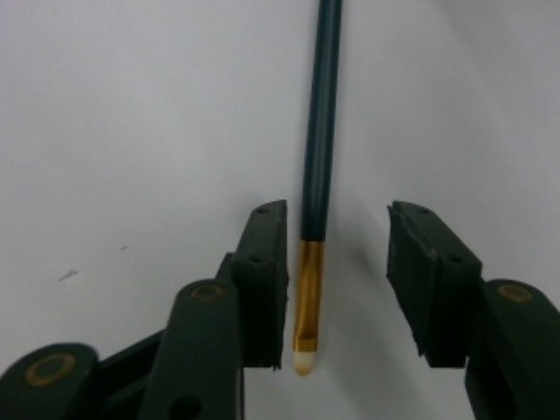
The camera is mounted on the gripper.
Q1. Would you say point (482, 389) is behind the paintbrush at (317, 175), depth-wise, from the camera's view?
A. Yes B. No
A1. B

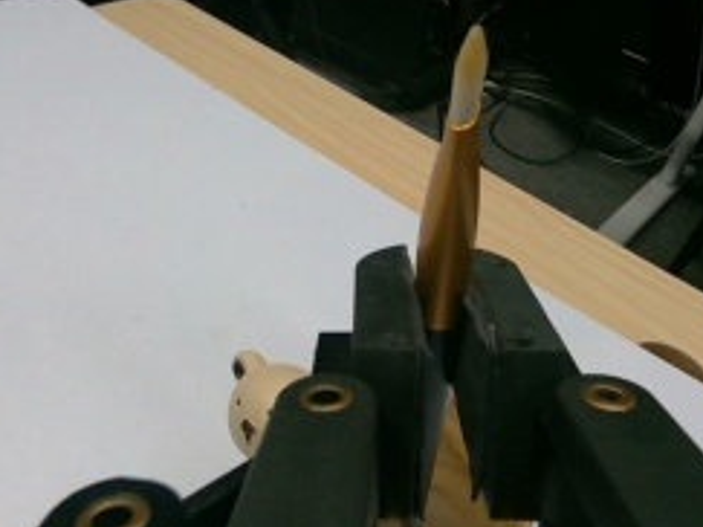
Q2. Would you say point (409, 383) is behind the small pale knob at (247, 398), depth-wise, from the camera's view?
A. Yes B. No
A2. B

